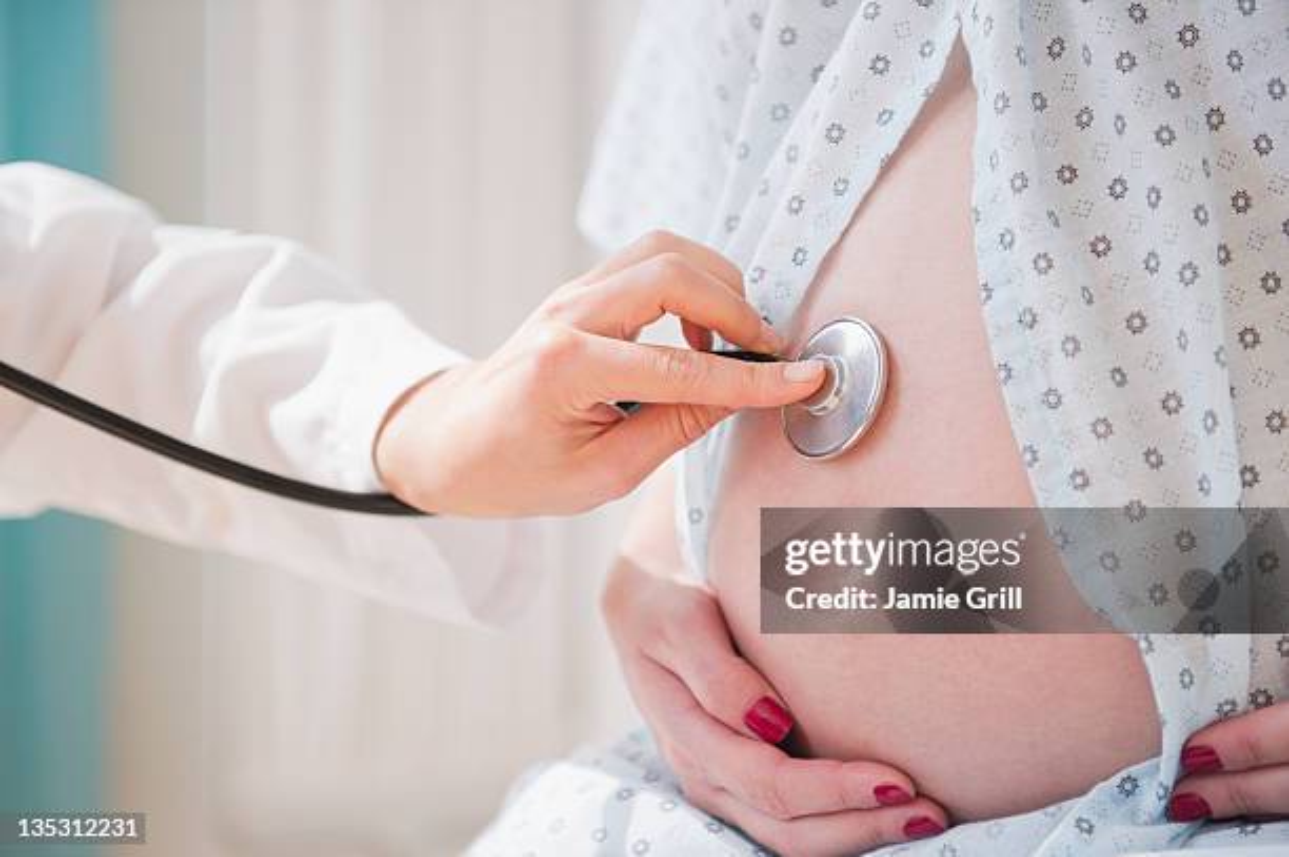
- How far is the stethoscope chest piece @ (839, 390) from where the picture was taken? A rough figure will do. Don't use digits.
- fifty-seven centimetres
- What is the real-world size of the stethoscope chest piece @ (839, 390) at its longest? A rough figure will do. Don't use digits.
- four centimetres
